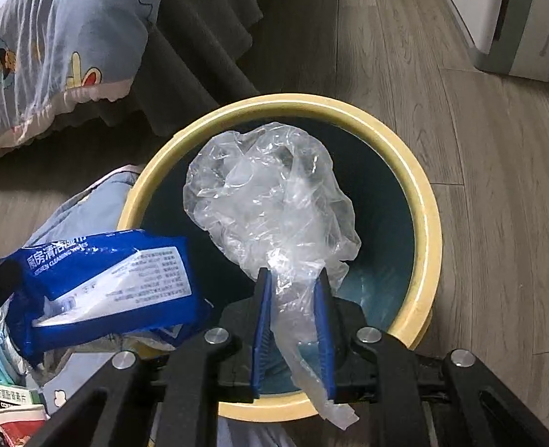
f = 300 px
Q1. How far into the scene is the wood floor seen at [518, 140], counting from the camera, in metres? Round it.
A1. about 0.44 m

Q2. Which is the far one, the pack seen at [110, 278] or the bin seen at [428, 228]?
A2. the bin

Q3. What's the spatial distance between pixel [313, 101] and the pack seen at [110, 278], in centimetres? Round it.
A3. about 21 cm

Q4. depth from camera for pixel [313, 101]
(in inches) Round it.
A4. about 10 in

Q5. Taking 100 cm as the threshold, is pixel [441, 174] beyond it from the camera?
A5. nope

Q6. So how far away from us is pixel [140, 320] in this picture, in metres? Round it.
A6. about 0.15 m

